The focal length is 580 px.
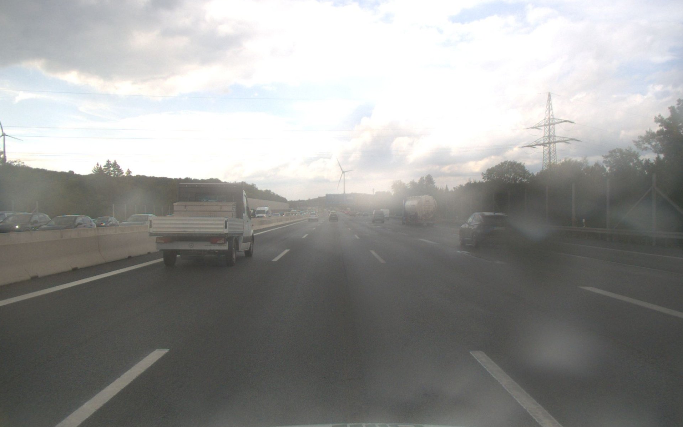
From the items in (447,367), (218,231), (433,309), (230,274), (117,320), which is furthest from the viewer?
(230,274)

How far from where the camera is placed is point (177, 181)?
16189 millimetres

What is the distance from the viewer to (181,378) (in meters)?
5.52

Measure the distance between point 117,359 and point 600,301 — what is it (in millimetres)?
8285

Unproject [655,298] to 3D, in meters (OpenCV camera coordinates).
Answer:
(5.90, 1.52, 10.77)

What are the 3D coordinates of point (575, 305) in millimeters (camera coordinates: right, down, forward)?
(4091, 1530, 10058)

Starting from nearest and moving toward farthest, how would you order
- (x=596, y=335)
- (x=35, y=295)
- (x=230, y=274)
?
(x=596, y=335), (x=35, y=295), (x=230, y=274)

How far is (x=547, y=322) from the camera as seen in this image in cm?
834

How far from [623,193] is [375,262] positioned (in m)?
67.5

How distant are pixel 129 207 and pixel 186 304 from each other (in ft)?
15.2

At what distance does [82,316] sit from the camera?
8.69 metres

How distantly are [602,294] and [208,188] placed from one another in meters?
10.4

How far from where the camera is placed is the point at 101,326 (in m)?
7.83

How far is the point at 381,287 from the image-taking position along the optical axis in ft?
41.0

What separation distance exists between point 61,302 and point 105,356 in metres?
4.50

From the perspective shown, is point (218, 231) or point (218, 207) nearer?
point (218, 231)

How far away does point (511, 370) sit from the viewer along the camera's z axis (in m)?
5.67

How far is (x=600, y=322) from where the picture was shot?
27.2 ft

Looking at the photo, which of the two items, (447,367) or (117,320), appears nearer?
(447,367)

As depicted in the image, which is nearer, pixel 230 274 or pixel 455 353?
pixel 455 353

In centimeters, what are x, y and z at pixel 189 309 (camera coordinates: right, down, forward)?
(-244, 147, 926)

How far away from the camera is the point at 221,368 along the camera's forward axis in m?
5.80

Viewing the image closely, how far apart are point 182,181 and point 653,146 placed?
78.6 m
